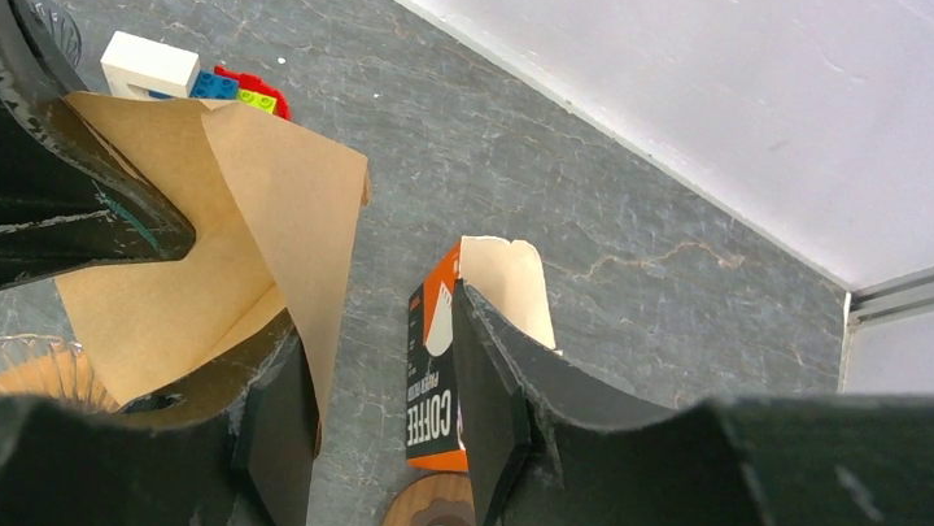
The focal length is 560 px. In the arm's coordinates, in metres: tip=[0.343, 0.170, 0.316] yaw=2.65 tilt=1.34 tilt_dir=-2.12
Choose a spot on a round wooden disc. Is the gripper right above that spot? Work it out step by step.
Round wooden disc: at (433, 503)
Going straight down, the gripper lands at: (296, 427)
Gap right in the image ≈ 0.098 m
Gap up in the image ≈ -0.052 m
Image right, in the arm's axes = (cos(yaw), sin(yaw)) = (cos(2.65), sin(2.65)) = (-0.882, 0.472)
Image up, in the arm's axes = (-sin(yaw), cos(yaw)) = (-0.472, -0.882)
Move = gap right × image right + gap up × image up = 0.098 × (-0.882, 0.472) + (-0.052) × (-0.472, -0.882) = (-0.062, 0.092) m
Target = tip + move = (0.343, 0.170) + (-0.062, 0.092) = (0.281, 0.262) m
Distance to move = √((-0.062)² + 0.092²) = 0.111 m
Lined up (within 0.02 m)? 0.111 ≥ 0.02, so no
